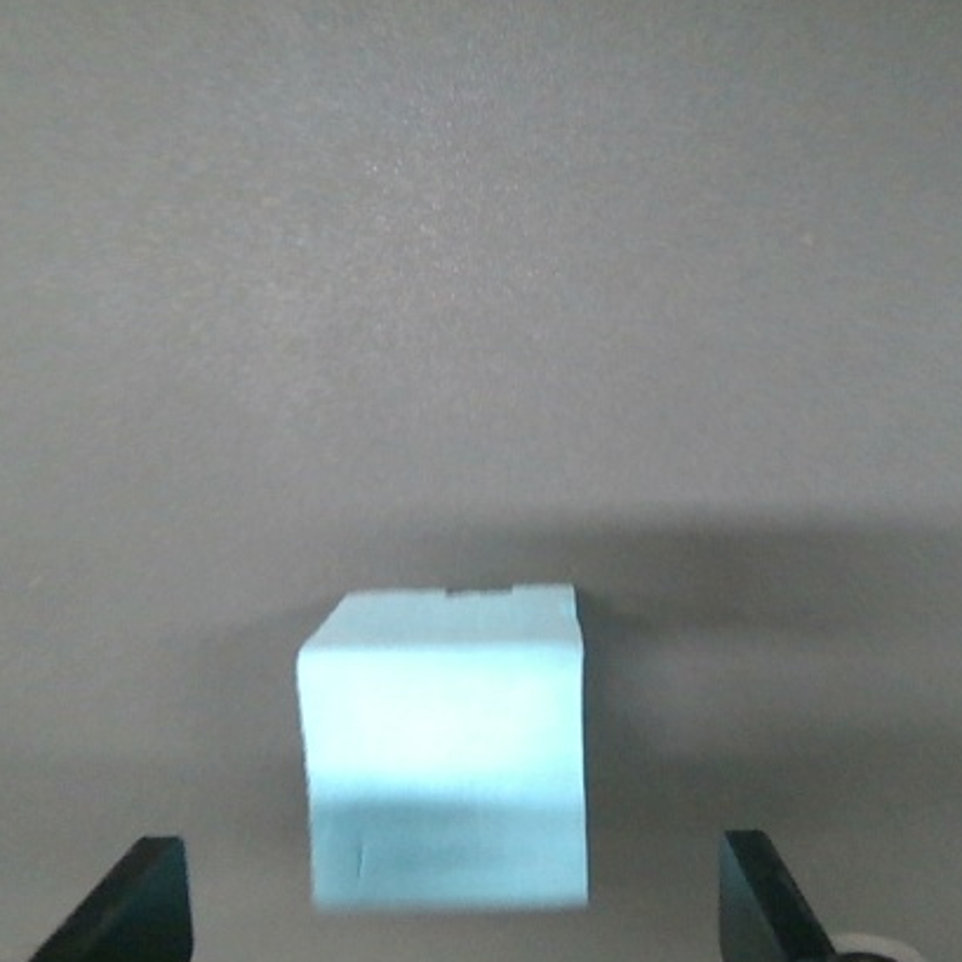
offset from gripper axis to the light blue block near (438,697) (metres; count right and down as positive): -0.006, -0.029
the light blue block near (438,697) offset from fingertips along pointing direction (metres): 0.026
